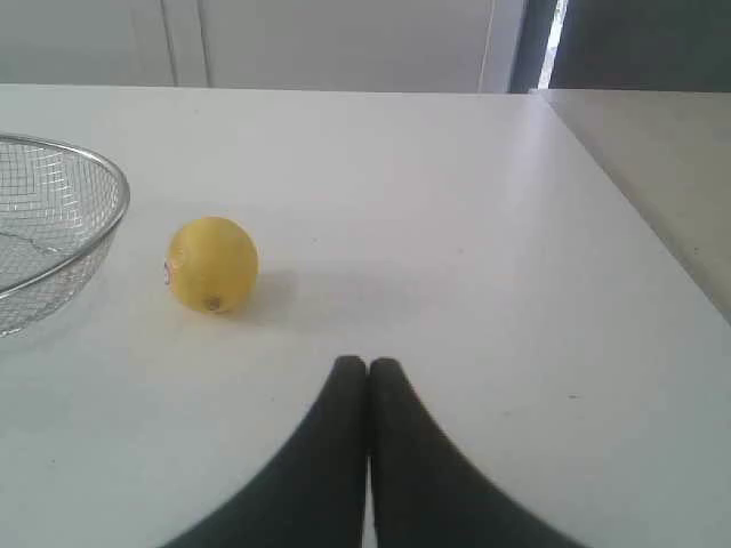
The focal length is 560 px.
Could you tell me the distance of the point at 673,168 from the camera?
1.889 feet

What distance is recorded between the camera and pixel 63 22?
1.028 meters

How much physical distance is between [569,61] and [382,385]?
1084mm

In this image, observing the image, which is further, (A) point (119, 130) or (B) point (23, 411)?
(A) point (119, 130)

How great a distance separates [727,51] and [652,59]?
4.52 inches

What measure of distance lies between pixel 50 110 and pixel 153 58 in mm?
506

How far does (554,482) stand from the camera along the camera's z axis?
28.1 centimetres

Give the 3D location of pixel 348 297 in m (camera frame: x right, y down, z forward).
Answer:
(-0.011, 0.033, 0.390)

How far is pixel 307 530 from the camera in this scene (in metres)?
0.061

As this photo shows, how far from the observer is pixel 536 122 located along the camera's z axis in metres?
0.650

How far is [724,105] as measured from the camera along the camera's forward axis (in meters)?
0.726

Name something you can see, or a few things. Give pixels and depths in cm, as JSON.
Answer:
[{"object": "lemon", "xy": [213, 264], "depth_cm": 33.7}, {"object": "basket", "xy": [57, 227], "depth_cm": 42.3}]

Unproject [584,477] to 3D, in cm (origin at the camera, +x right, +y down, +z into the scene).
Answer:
(11.0, 11.4, 28.4)

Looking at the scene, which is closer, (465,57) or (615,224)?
(615,224)

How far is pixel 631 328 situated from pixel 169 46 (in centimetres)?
98.0

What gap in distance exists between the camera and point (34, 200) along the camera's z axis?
431 mm

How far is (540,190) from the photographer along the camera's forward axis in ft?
1.713

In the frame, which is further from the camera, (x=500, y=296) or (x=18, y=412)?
(x=500, y=296)
